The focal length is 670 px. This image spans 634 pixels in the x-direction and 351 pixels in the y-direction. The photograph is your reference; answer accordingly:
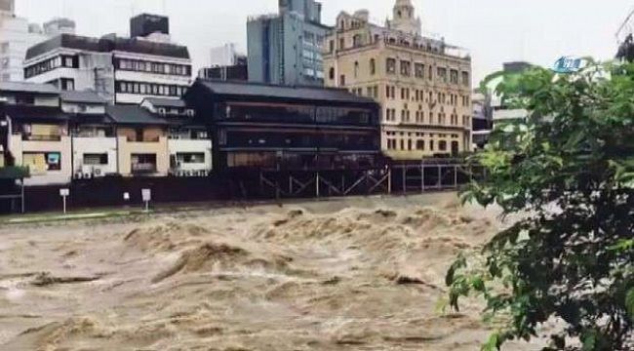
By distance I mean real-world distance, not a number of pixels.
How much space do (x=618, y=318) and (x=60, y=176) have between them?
1924 inches

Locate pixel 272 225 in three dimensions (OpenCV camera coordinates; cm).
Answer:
(-243, 275, 3681)

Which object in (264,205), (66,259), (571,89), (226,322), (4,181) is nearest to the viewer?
(571,89)

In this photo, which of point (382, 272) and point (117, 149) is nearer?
point (382, 272)

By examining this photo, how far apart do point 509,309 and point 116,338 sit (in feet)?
33.7

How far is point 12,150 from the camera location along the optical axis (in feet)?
151

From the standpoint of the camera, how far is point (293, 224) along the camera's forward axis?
3688 cm

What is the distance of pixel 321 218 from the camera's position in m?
36.8

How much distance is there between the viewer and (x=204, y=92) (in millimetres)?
56156

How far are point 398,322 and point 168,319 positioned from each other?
15.1 feet

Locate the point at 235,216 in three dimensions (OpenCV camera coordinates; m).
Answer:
(-5.42, 2.76, 44.84)

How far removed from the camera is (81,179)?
4812 centimetres

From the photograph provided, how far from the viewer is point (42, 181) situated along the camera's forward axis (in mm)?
46750

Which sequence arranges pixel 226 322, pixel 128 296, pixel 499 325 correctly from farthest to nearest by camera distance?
pixel 128 296 > pixel 226 322 > pixel 499 325

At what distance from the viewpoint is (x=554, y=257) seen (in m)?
3.37

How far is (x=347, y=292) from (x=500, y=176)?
12.8m

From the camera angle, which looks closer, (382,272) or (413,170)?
(382,272)

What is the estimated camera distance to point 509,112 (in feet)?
12.1

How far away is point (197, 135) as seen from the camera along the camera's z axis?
182 ft

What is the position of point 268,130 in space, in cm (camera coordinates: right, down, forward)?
(-417, -392, 5819)

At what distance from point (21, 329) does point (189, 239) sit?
14.7 m

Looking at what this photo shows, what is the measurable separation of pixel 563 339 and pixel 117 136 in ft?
165

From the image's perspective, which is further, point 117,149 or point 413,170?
point 413,170
